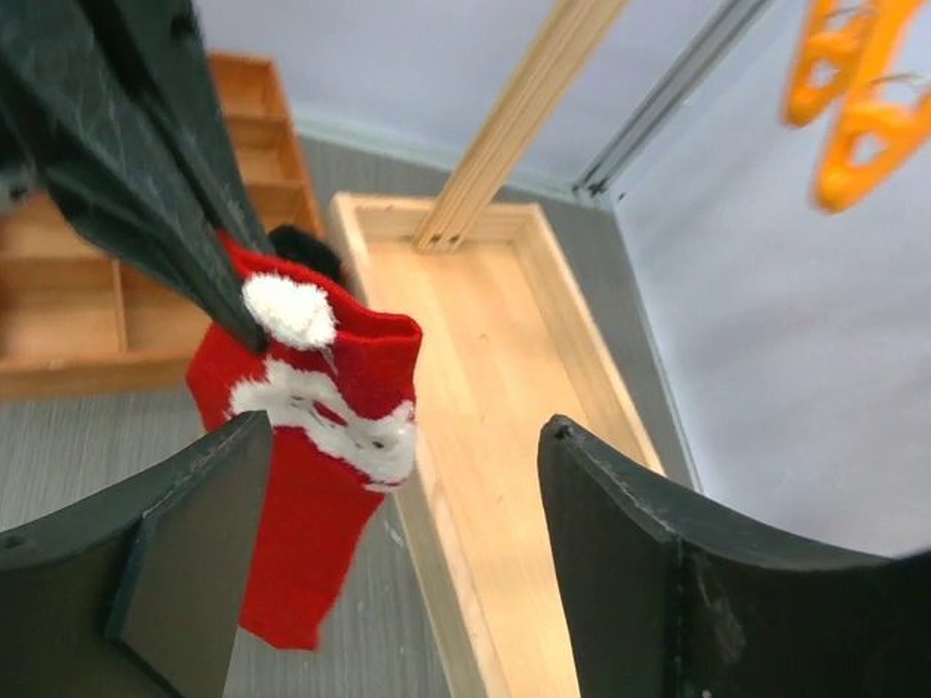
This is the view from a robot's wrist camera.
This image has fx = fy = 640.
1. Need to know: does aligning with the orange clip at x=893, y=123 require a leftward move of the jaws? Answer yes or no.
No
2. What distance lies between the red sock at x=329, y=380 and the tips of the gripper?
3.4 centimeters
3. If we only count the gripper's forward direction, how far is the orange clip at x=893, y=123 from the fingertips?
5.9 centimeters
